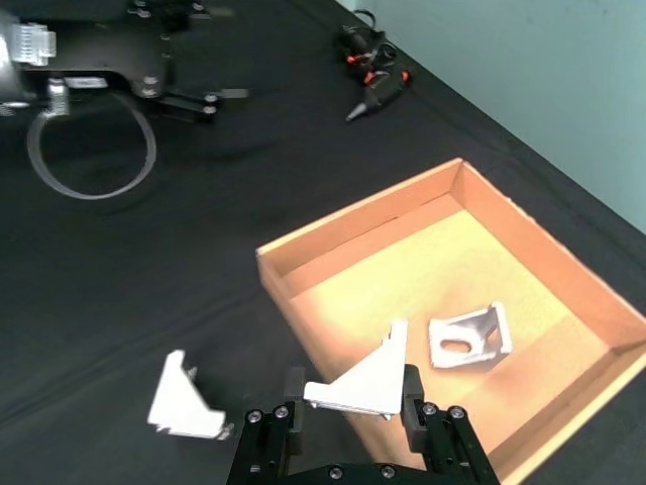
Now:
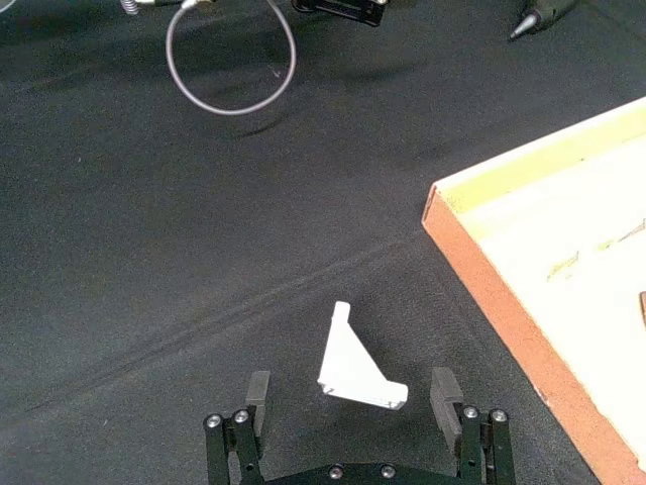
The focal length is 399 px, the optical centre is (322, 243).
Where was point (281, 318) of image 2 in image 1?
[133, 373]
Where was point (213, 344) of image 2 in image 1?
[69, 403]
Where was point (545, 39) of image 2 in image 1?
[376, 121]
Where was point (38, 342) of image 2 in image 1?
out of view
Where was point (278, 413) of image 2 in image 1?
[124, 458]
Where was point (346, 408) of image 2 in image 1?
[186, 445]
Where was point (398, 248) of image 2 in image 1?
[240, 302]
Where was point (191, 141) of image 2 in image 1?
[62, 221]
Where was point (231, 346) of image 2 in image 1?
[86, 403]
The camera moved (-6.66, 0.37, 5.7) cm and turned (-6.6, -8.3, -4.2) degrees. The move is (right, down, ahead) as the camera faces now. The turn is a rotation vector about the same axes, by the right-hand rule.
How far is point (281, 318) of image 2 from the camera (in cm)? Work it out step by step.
Match in image 1: (133, 373)
Lens distortion: small
Without the rotation = (133, 373) rotated by (6.6, 8.3, 4.2) degrees = (197, 307)
Shift in x = 197 - 281 = -84 px
Pixels from centre = 197 - 322 = -125 px
Depth = (focal length × move right - pixels from centre × move ahead) / shift = (399 × (-6.66) - (-125) × 5.7) / (-84) = (-2657.34 - (-712.5)) / (-84) = -1944.84 / (-84) = 23.2 cm
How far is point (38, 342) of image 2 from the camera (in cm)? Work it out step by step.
Match in image 1: out of view, so can't triangulate
Estimated depth ≈ 22.2 cm
